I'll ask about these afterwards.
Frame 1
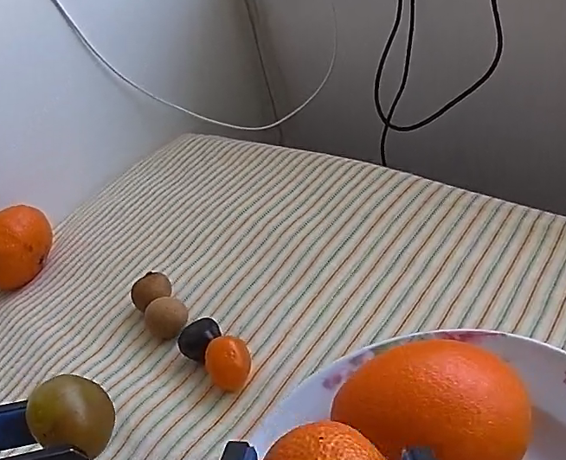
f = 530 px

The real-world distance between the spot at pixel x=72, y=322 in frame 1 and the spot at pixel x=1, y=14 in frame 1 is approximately 27.5 centimetres.
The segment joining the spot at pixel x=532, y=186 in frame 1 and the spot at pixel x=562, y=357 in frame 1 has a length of 31.0 centimetres.
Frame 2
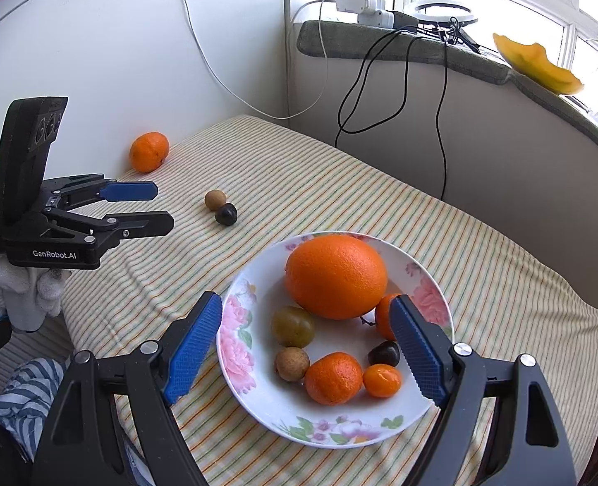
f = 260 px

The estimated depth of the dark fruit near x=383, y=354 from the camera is 16.6 centimetres.
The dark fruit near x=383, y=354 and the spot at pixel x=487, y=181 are 36.7 centimetres apart.
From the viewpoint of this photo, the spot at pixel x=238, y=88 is 45.0 centimetres away.
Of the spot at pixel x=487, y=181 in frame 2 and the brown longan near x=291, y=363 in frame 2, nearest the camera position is the brown longan near x=291, y=363 in frame 2.
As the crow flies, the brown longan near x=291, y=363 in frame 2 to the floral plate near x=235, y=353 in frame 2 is 4.0 centimetres.
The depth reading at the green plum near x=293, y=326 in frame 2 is 17.6 centimetres.
